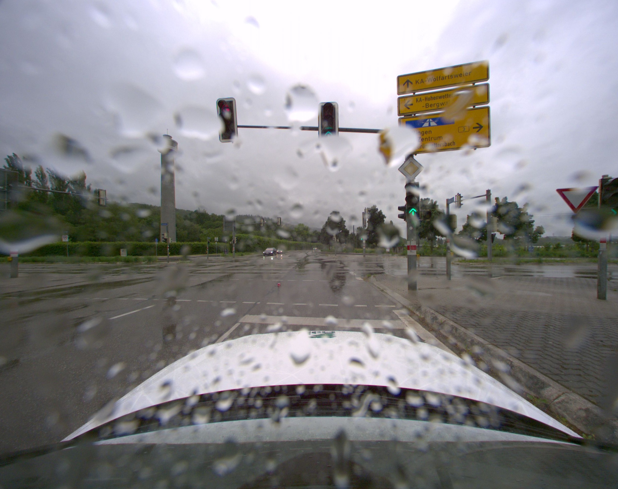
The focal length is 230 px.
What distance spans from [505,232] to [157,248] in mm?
59952

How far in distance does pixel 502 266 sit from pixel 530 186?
494 inches

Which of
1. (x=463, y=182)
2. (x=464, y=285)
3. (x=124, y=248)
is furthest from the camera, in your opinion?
(x=124, y=248)

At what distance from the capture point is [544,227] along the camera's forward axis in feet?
149

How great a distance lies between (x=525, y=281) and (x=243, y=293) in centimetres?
1073

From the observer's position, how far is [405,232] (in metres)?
7.76

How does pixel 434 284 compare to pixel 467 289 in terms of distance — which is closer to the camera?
pixel 467 289

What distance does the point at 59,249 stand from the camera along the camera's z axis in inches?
1558

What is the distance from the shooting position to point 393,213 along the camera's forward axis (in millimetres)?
7865

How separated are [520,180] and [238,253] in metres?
42.8

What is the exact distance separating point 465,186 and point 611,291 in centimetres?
559

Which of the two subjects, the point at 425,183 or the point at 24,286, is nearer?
the point at 425,183

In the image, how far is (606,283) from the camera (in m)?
8.05

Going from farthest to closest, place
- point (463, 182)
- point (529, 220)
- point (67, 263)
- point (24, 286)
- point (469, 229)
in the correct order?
point (469, 229)
point (529, 220)
point (67, 263)
point (24, 286)
point (463, 182)

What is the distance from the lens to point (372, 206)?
45436 mm

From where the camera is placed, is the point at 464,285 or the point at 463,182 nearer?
the point at 463,182

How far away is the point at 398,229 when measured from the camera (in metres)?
7.78

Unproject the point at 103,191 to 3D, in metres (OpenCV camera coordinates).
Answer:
(-16.65, -4.06, 18.37)

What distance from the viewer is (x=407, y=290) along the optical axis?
7.52 metres

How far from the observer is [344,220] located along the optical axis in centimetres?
5457

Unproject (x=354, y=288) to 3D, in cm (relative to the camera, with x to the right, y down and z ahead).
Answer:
(140, 153, 795)

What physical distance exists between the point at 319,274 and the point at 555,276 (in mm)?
10210

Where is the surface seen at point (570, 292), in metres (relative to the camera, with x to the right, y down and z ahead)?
(7.82, 1.47, 7.02)
